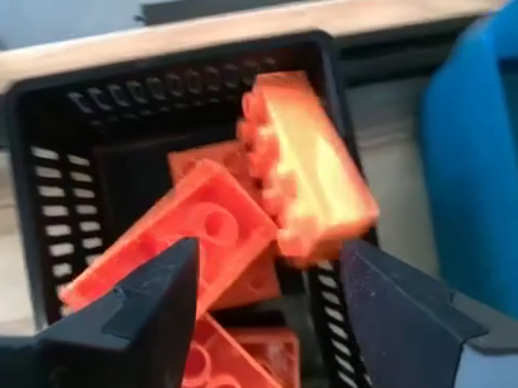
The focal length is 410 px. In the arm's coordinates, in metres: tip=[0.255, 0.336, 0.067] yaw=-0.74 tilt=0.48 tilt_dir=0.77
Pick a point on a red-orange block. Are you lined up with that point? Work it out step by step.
Red-orange block: pixel (307, 164)
Spot straight below the gripper: (266, 255)
Error right in the image ≈ 0.012 m
Error up in the image ≈ 0.028 m
Image right, in the arm's axes = (cos(yaw), sin(yaw)) = (cos(-0.74), sin(-0.74)) = (0.738, -0.674)
Image up, in the arm's axes = (-sin(yaw), cos(yaw)) = (0.674, 0.738)
Move = error right × image right + error up × image up = 0.012 × (0.738, -0.674) + 0.028 × (0.674, 0.738) = (0.028, 0.013) m
New position = tip + move = (0.255, 0.336) + (0.028, 0.013) = (0.283, 0.349) m
Length of the move = √(0.028² + 0.013²) = 0.031 m
Lined up (within 0.02 m)? 0.031 ≥ 0.02, so no
